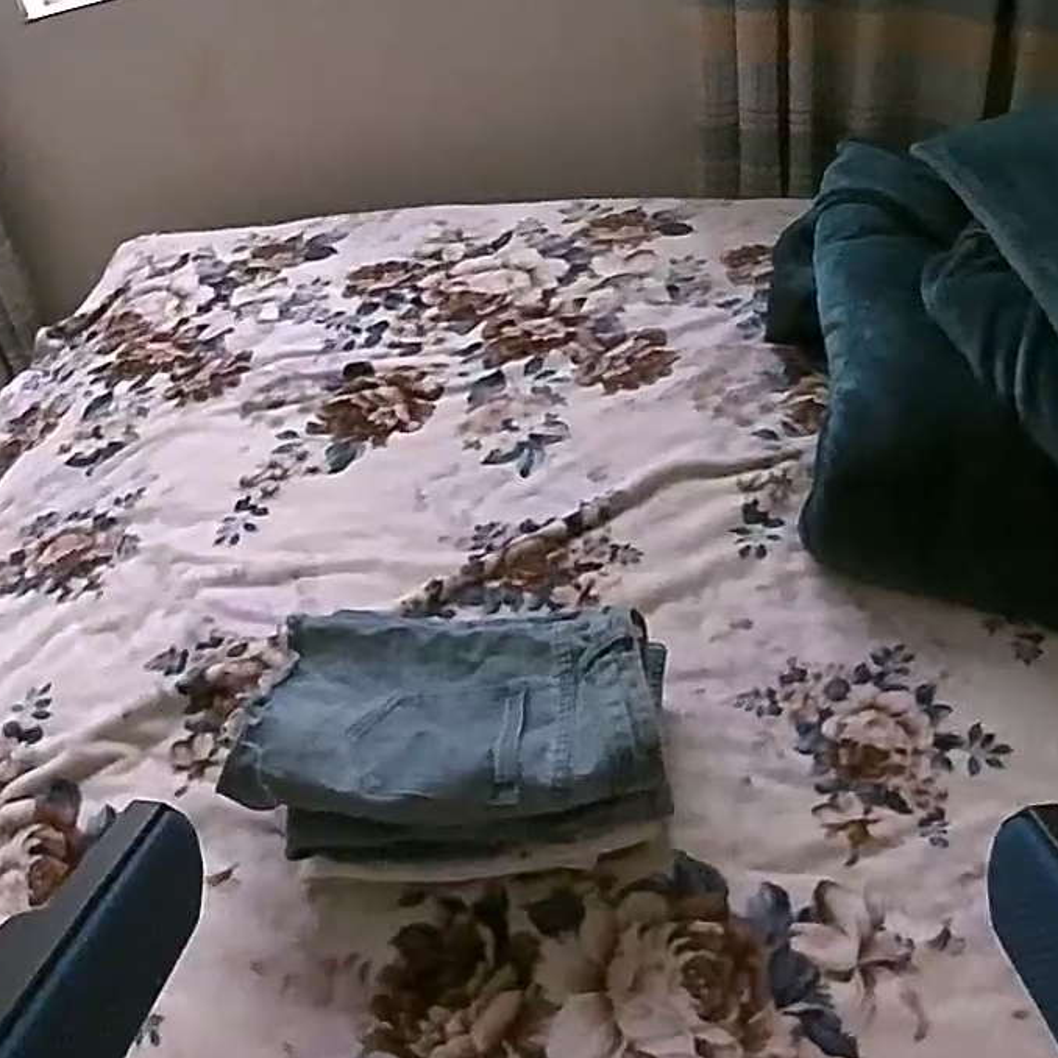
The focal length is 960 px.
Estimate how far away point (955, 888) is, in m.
0.684
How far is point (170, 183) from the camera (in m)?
1.815
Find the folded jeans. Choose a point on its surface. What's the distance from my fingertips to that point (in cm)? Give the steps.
Where the fingertips would meet: pixel (595, 804), depth ≈ 12.9 cm
Folded jeans: pixel (461, 726), depth ≈ 69.9 cm
Ahead = object depth - fingertip depth = 69.9 - 12.9 = 57.0 cm
Right of the fingertips ≈ -9.4 cm
Down from the fingertips ≈ 10.2 cm
Straight-line distance = √(ahead² + right² + down²) = √(57.0² + (-9.4)² + 10.2²) = 58.7 cm
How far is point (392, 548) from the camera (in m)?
0.994
